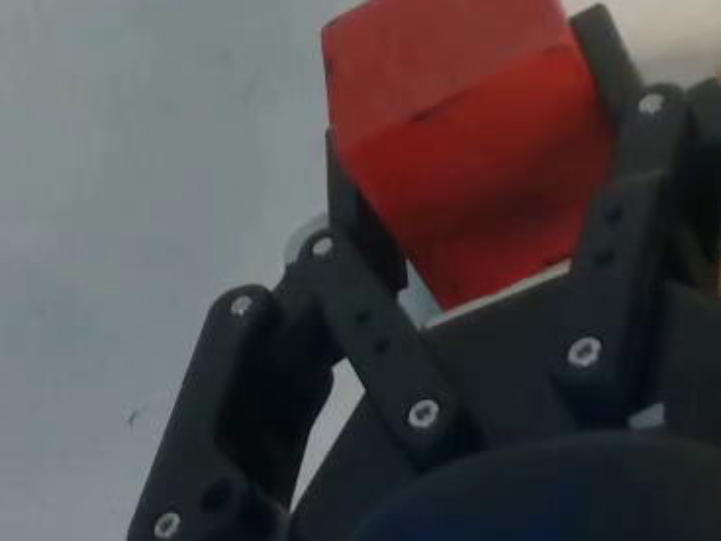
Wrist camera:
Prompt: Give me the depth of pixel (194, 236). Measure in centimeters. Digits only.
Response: 44.6

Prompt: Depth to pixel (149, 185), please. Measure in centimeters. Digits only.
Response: 42.9

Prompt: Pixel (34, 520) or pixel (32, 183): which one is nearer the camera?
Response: pixel (32, 183)

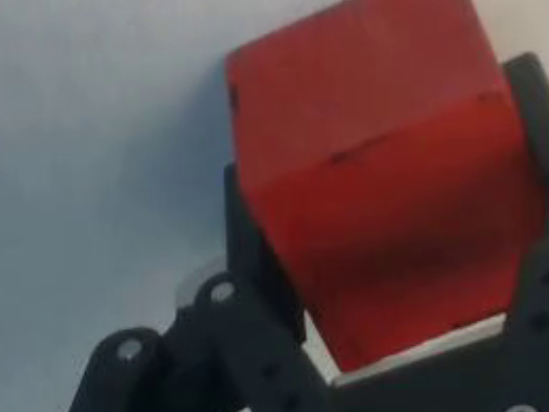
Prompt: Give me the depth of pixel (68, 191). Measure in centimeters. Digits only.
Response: 27.6

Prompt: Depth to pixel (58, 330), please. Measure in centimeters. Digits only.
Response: 29.6

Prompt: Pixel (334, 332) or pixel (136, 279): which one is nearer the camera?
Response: pixel (334, 332)

